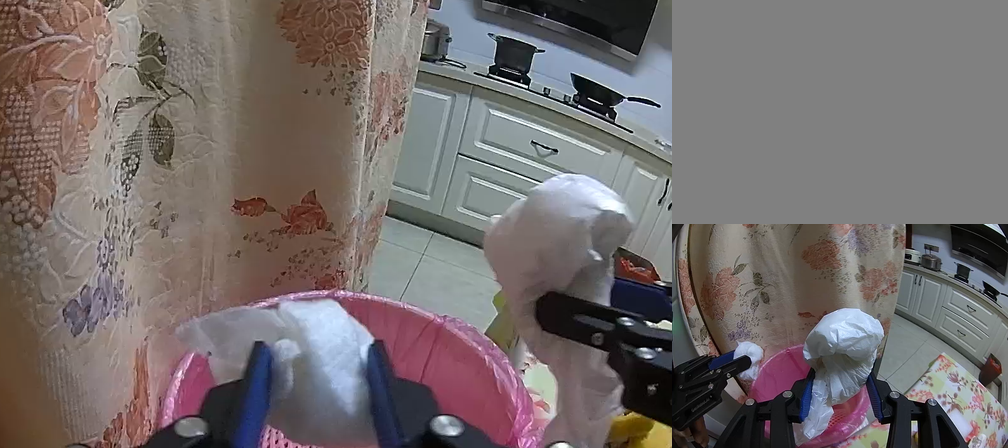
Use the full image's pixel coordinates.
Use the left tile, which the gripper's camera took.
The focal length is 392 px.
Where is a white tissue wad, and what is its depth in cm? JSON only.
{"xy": [322, 380], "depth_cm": 10.7}
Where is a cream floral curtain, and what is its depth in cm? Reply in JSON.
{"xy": [100, 95], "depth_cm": 12.1}
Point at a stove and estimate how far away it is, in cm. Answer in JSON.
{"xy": [508, 75], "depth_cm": 151.2}
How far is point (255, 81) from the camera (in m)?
0.24
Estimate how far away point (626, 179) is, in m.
1.28
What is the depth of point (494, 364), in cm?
26.2
